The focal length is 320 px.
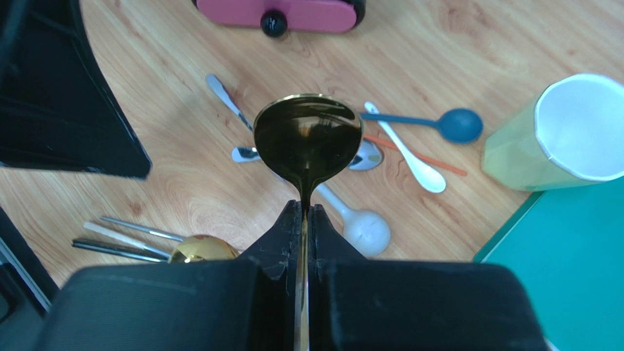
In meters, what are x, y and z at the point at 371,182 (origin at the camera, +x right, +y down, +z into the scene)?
(0.070, 0.009, 0.347)

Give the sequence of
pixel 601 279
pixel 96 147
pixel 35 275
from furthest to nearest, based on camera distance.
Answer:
pixel 35 275 > pixel 601 279 > pixel 96 147

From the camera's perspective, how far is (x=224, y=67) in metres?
0.381

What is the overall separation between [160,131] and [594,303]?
48.2 centimetres

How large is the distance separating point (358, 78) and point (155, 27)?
10.42 inches

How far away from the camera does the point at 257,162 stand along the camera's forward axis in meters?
0.357

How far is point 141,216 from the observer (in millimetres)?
351

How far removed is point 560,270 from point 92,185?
0.505 metres

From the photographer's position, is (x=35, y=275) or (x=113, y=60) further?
(x=113, y=60)

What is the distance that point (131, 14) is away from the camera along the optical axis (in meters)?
0.401

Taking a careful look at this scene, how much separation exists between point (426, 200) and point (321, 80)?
0.182 meters

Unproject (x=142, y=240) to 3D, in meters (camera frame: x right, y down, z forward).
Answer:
(-0.183, 0.073, 0.347)

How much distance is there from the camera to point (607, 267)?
301mm

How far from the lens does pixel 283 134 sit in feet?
0.455

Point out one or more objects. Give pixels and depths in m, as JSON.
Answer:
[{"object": "pale cup", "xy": [557, 136], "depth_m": 0.304}, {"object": "white spoon", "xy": [407, 157], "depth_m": 0.340}, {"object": "blue spoon", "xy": [446, 124], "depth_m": 0.343}, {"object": "gold spoon", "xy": [307, 136], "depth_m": 0.138}]

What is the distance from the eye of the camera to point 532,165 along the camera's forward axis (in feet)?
0.832

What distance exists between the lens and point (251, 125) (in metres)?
0.366

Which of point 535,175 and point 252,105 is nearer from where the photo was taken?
point 535,175
